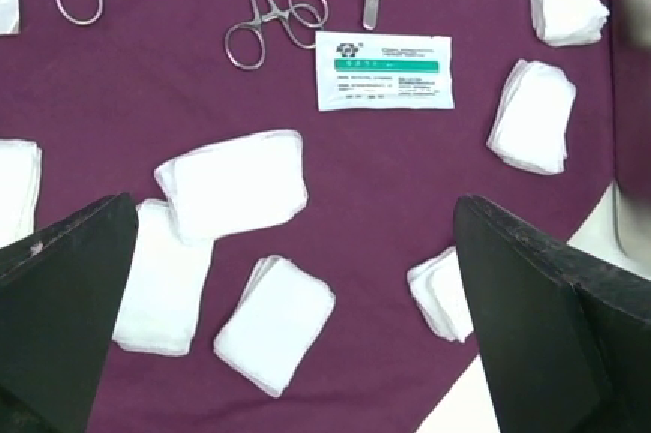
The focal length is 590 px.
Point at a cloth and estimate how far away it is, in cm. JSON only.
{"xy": [156, 321], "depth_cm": 31.5}
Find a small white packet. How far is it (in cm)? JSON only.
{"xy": [363, 69], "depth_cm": 36.9}
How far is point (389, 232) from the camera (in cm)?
37.1
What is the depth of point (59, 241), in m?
0.11
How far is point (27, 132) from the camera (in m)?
0.31
